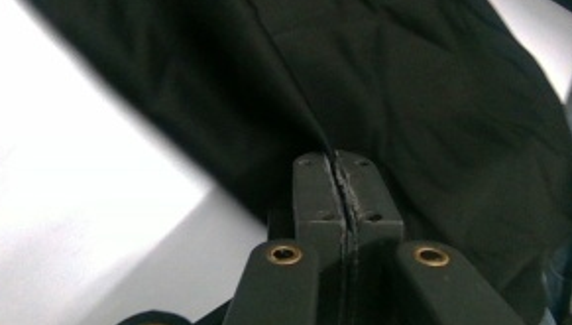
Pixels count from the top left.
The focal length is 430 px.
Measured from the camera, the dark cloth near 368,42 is 16.0 centimeters away.
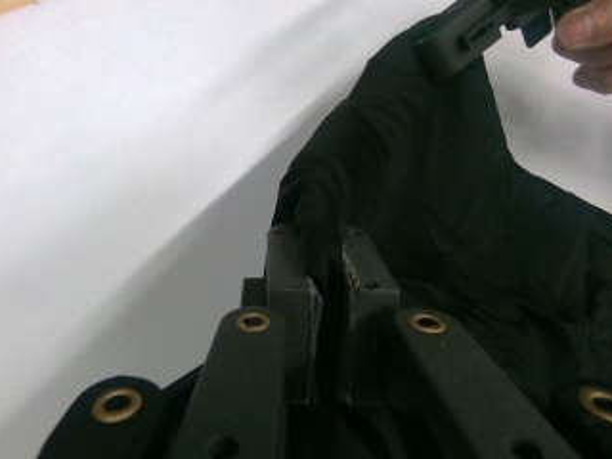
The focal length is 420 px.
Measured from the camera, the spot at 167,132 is 21.3 centimeters away.
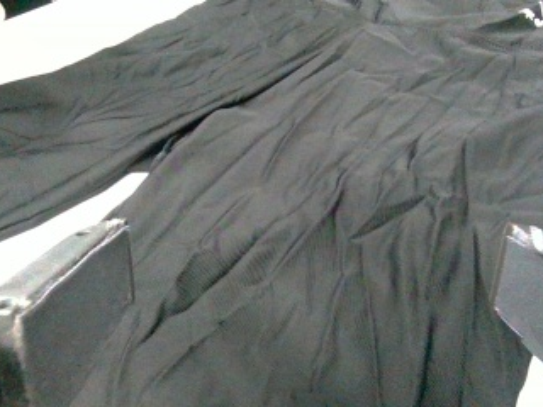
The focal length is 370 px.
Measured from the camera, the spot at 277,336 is 14.2 centimeters away.
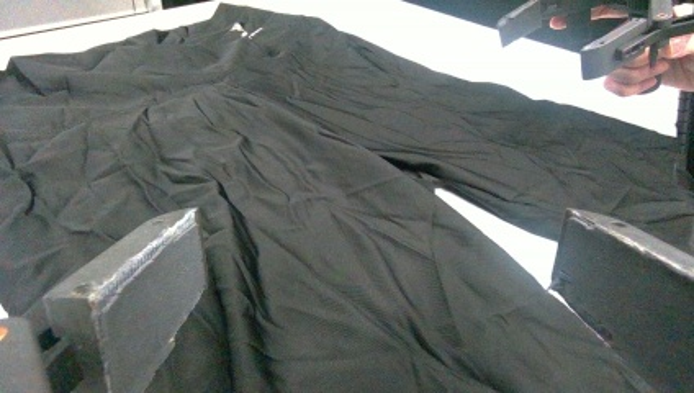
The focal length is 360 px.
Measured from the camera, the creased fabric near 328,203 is 21.0 centimeters away.
